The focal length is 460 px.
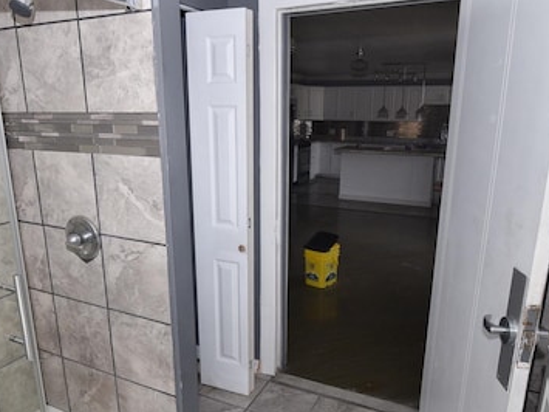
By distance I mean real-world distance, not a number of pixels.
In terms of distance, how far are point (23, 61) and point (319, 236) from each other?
291 centimetres

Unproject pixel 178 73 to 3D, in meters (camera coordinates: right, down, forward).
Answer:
(-0.33, -0.43, 1.55)

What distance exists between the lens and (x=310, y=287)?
12.9 ft

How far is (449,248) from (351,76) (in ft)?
26.2

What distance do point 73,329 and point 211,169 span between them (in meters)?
0.95

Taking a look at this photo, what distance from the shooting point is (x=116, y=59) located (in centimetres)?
150

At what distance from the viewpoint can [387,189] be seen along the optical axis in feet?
25.5

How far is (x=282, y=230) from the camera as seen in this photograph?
250 cm

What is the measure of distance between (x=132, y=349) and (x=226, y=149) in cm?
99

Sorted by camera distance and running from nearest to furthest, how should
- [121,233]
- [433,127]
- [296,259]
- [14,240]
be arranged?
[14,240] < [121,233] < [296,259] < [433,127]

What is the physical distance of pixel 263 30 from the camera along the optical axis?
7.42 ft

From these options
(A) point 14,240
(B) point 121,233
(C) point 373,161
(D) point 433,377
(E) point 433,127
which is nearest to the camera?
(A) point 14,240

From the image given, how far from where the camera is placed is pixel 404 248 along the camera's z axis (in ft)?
17.1

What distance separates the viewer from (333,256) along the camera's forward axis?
3.98 meters

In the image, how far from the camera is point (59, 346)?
1.88 metres

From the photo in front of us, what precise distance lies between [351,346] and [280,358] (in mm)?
564

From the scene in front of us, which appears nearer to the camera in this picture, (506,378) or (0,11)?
(506,378)

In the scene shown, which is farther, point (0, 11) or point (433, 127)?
point (433, 127)

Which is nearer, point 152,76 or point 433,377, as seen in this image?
point 152,76

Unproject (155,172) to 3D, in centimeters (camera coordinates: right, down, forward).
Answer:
(-40, -11, 152)

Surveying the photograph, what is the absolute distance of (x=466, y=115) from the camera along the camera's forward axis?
6.03 ft

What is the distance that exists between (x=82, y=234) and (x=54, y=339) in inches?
22.9

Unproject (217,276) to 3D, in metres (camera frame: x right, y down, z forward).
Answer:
(-0.30, 0.36, 2.30)
